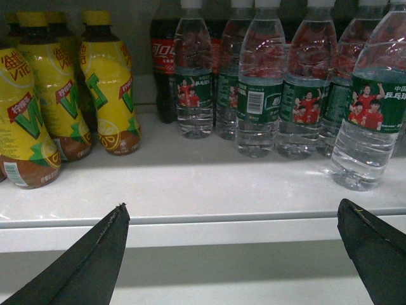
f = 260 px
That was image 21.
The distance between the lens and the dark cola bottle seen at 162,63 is 18 inches.
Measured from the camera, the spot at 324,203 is 12 inches away.
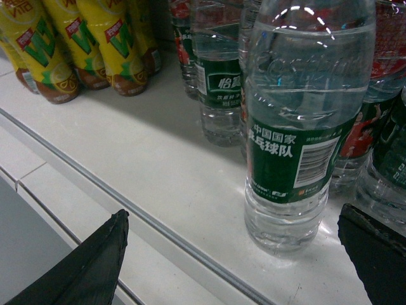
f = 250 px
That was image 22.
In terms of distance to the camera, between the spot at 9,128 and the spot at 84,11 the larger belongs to the spot at 9,128.
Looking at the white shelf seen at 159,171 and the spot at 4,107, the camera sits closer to the white shelf seen at 159,171.
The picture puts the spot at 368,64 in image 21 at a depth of 10 inches.
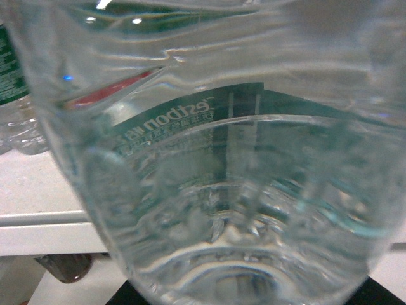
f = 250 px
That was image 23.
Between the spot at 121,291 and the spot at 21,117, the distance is 9 inches.
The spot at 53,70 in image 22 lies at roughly 16 inches from the camera.
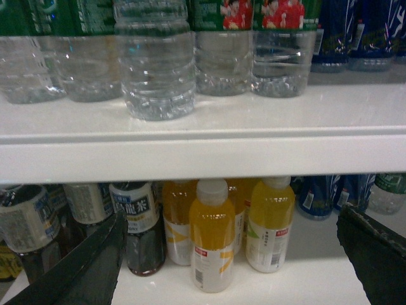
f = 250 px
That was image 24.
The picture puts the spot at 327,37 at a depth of 14 inches.
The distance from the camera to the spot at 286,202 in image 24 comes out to 14 inches.
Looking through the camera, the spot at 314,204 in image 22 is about 6 inches away.
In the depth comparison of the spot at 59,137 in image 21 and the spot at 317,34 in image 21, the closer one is the spot at 317,34 in image 21.
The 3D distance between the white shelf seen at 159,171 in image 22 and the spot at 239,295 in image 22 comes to 6 inches.
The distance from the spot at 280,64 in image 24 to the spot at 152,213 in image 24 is 10 inches.
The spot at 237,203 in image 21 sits 12 inches from the camera.
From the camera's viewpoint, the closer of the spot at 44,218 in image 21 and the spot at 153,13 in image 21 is the spot at 44,218 in image 21.
